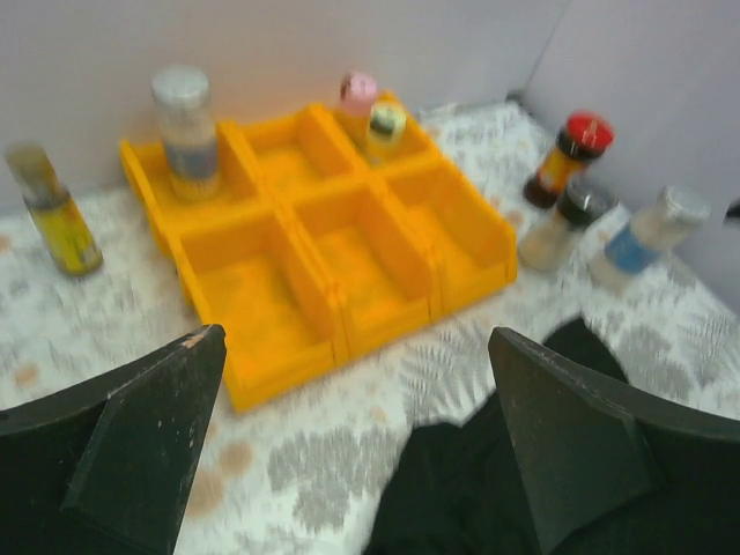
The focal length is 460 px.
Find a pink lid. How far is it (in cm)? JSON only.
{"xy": [359, 89], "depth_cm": 58.7}
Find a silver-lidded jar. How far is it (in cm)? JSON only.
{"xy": [180, 87], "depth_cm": 45.4}
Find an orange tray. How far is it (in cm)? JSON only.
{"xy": [319, 220], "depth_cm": 53.9}
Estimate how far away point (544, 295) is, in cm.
59.7
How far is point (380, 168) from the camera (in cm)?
55.5
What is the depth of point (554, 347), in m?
0.521
